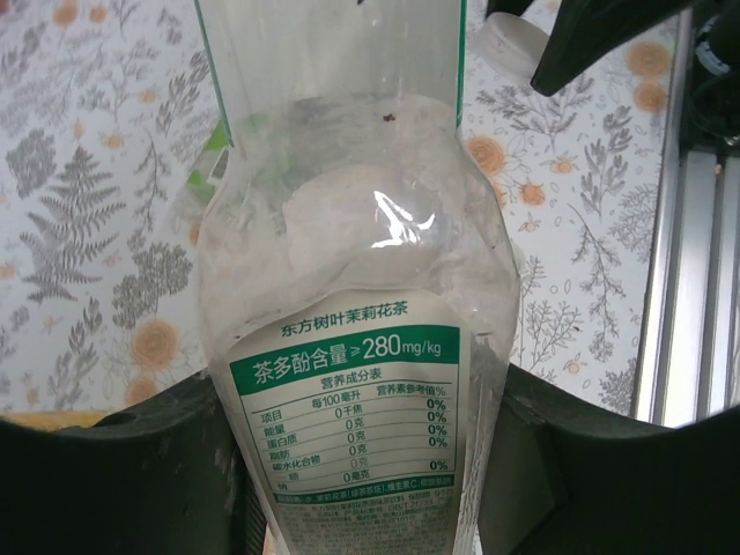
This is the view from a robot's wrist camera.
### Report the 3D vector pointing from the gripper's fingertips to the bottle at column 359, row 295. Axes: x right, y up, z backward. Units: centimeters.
(-0.2, 1.6, 7.7)

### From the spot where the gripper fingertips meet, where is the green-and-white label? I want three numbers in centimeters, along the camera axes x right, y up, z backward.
(-0.3, 0.0, 7.0)

